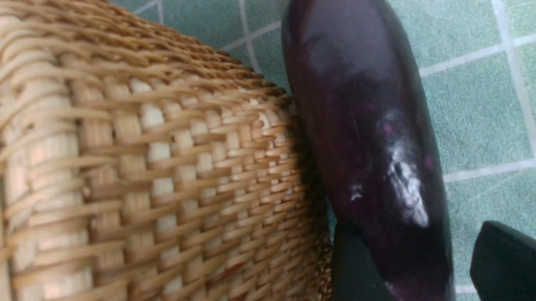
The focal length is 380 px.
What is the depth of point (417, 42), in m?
0.146
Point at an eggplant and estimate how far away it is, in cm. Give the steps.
Position in the image: (368, 146)
Edges: (318, 166), (434, 132)
Span in the image = √((434 - 318)² + (166 - 132)²) = 121 px
True span ≈ 3.5 cm
Depth = focal length · true span / span in the image = 380 · 3.5 / 121 = 11.0 cm
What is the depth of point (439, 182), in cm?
10.8
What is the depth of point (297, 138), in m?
0.134
